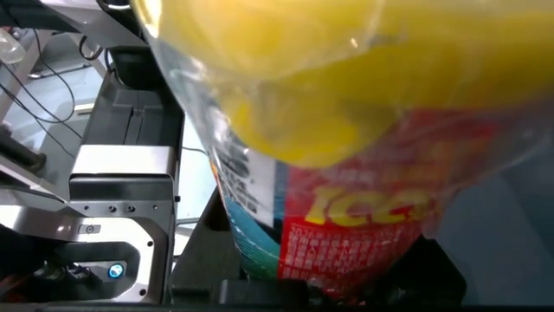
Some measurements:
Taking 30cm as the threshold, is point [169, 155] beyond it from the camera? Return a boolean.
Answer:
true
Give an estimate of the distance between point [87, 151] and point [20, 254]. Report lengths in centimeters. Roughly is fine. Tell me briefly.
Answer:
Straight-line distance, point [87, 151] to point [20, 254]: 16cm.
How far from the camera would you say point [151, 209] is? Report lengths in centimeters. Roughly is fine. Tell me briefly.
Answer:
Point [151, 209] lies at roughly 39cm from the camera.
